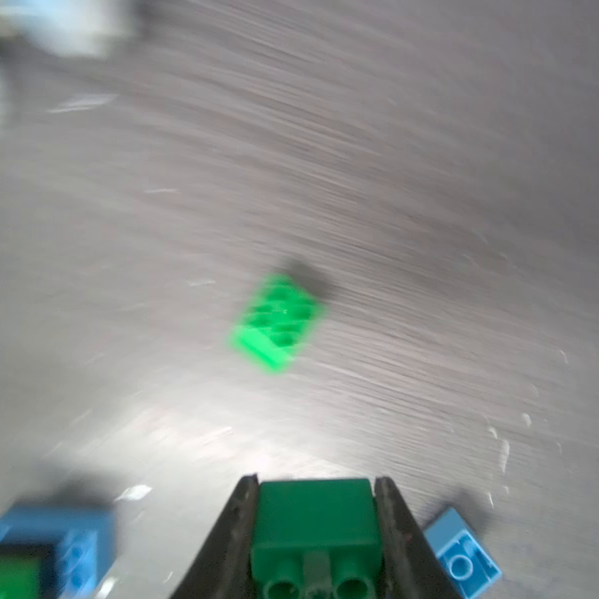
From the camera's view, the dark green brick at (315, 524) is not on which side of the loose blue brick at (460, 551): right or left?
Right

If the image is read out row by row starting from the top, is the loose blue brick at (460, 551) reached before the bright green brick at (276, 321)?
No

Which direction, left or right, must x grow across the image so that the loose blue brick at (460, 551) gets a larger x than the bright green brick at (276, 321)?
Right

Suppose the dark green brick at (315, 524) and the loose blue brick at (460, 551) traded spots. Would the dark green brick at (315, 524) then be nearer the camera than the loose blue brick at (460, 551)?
No

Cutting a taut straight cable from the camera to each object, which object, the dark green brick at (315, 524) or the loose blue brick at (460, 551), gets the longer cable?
The loose blue brick

